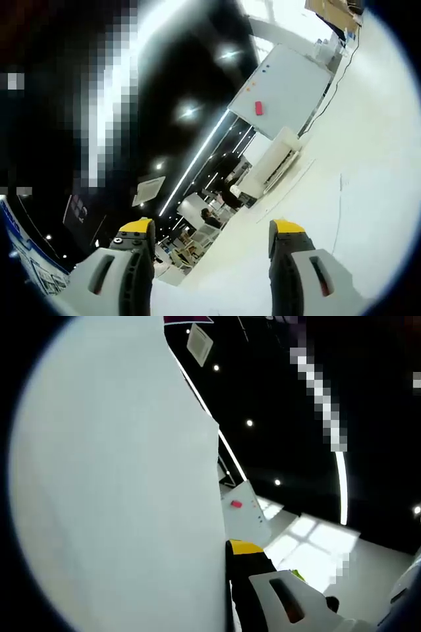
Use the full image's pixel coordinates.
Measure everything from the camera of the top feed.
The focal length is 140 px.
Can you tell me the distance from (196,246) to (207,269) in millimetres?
3797

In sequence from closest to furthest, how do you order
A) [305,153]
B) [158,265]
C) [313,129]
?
[305,153], [313,129], [158,265]

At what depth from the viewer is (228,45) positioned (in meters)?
2.270

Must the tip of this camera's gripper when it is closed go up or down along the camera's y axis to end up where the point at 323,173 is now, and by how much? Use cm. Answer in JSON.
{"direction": "up", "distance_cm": 2.5}

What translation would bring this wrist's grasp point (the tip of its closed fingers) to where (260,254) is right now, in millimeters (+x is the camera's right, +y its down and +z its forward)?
(93, 146, 103)

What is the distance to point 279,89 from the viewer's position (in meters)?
0.910

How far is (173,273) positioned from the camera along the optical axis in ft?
4.541

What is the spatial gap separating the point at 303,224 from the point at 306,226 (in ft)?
0.033

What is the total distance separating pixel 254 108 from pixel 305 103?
427 mm

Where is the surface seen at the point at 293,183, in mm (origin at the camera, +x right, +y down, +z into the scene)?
(269, 79, 390)

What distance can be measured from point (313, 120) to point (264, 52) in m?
3.287

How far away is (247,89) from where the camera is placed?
101.2 centimetres

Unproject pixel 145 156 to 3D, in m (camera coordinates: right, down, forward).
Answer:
(-1.438, -0.073, 2.801)

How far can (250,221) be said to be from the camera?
52.1 cm

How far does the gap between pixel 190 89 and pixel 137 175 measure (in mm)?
2262

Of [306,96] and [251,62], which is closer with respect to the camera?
[306,96]

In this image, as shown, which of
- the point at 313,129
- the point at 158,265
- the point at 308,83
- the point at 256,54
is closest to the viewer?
the point at 313,129

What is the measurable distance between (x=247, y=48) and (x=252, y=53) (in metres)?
0.354

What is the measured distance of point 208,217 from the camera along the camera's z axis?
2.847m

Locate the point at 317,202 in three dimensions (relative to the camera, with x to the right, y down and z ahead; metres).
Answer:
(0.195, 0.078, 0.188)

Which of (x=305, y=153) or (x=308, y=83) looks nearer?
(x=305, y=153)

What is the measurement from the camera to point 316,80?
766 millimetres

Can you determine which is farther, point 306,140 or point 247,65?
point 247,65

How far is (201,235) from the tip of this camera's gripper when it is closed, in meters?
3.665

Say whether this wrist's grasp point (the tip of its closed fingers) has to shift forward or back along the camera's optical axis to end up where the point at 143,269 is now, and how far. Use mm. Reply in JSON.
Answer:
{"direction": "back", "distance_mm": 75}

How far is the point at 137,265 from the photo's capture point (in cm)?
5.0

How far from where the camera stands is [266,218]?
0.389m
